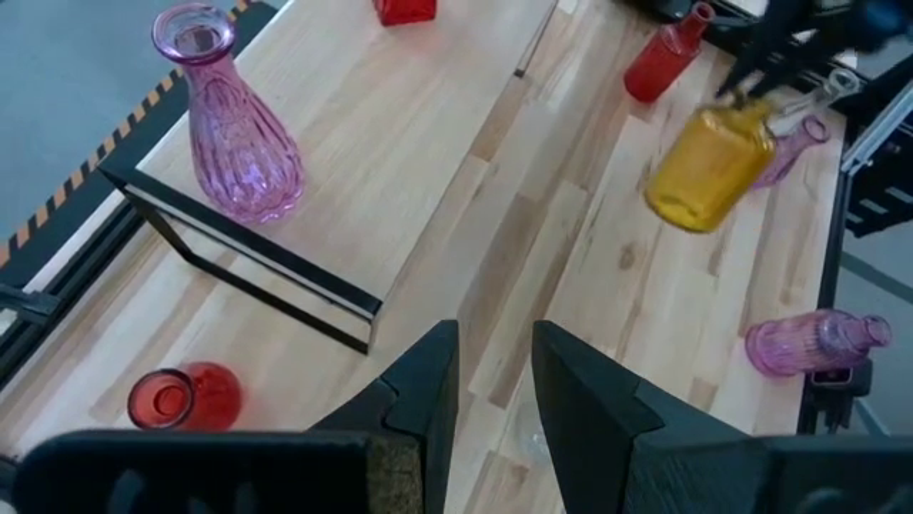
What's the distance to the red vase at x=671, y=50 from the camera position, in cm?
Approx. 56.3 centimetres
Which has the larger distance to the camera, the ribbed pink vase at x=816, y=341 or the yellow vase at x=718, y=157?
The ribbed pink vase
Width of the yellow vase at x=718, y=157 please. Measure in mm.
Approx. 60 millimetres
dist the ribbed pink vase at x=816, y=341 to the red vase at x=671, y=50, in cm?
Approx. 36.9 centimetres
